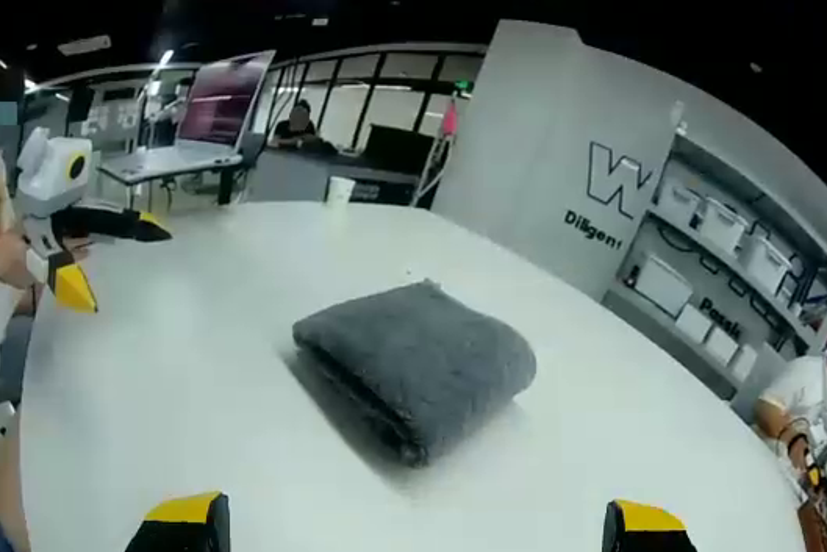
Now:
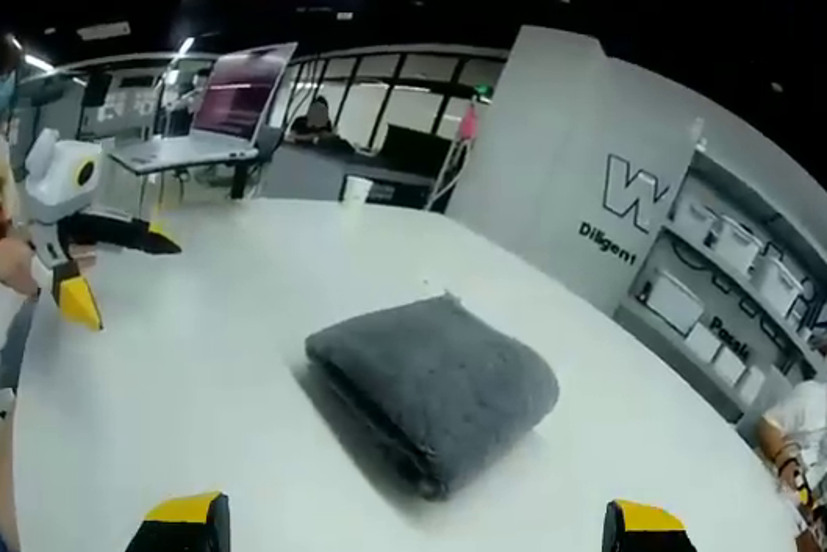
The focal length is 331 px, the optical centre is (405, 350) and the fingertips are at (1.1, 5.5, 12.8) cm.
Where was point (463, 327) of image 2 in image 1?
[441, 309]
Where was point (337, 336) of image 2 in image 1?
[323, 322]
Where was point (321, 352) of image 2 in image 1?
[308, 338]
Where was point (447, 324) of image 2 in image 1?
[426, 307]
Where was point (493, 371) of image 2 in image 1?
[470, 347]
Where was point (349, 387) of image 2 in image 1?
[335, 366]
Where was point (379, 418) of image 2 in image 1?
[361, 391]
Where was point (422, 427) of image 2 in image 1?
[399, 395]
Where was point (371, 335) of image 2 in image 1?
[354, 319]
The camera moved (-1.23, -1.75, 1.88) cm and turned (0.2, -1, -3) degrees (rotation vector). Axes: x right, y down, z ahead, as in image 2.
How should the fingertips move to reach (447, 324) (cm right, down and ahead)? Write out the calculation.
Match in image 1: (426, 307)
Lens distortion: small
With the camera's turn undone = (426, 307) rotated by (-0.2, 1, 3) degrees = (434, 309)
Shift in y = 309 - 324 = -15 px
Pixels from centre = 309 - 350 = -41 px
Depth = (focal length · move down - pixels from centre · move ahead) / shift = (331 · (-1.75) - (-41) · 1.88) / (-15) = (-579.25 - (-77.08)) / (-15) = -502.17 / (-15) = 33.5 cm
Right of the camera = (x - centre x) · depth / focal length = (447 - 405) · 33.5 / 331 = 4.3 cm
Down from the camera = (y - centre y) · depth / focal length = (324 - 350) · 33.5 / 331 = -2.6 cm
From the fingertips = (right, down, depth) - fingertips = (4.3, -2.6, 33.5) - (1.1, 5.5, 12.8) = (3.2, -8.1, 20.7) cm
Between the fingers? no
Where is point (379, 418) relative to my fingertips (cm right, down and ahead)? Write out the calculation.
Match in image 1: (361, 391)
Lens distortion: small
With the camera's turn undone = (361, 391) rotated by (-0.2, 1, 3) degrees = (365, 390)
Shift in y = 390 - 418 = -28 px
Pixels from centre = 390 - 350 = 40 px
Depth = (focal length · move down - pixels from centre · move ahead) / shift = (331 · (-1.75) - 40 · 1.88) / (-28) = (-579.25 - 75.2) / (-28) = -654.45 / (-28) = 23.4 cm
Right of the camera = (x - centre x) · depth / focal length = (379 - 405) · 23.4 / 331 = -1.8 cm
Down from the camera = (y - centre y) · depth / focal length = (418 - 350) · 23.4 / 331 = 4.8 cm
From the fingertips = (right, down, depth) - fingertips = (-1.8, 4.8, 23.4) - (1.1, 5.5, 12.8) = (-2.9, -0.7, 10.6) cm
Between the fingers? no
